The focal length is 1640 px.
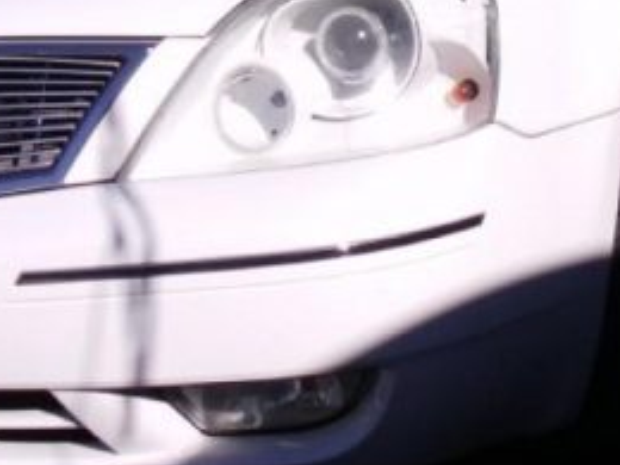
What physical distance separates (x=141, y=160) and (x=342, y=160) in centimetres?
28

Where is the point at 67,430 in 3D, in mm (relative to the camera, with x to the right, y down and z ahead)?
(-341, 279, 2322)

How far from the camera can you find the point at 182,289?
221 cm

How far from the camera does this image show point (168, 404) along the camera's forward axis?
2.28 metres

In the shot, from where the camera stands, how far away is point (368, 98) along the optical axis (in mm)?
2329

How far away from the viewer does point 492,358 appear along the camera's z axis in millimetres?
2322

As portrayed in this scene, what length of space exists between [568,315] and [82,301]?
71cm

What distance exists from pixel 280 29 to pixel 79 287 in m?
0.49

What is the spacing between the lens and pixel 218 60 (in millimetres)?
2348

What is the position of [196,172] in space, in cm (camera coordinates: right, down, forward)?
(-16, -8, 228)

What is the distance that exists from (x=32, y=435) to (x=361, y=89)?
0.68m

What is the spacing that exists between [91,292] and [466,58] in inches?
24.8

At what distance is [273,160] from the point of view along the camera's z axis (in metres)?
2.29

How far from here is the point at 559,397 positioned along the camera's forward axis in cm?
247

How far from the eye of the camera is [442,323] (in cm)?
225

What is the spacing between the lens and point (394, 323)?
222 centimetres

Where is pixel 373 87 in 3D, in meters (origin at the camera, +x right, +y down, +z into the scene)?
(0.09, -0.21, 2.34)

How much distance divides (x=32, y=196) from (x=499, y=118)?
2.20 ft
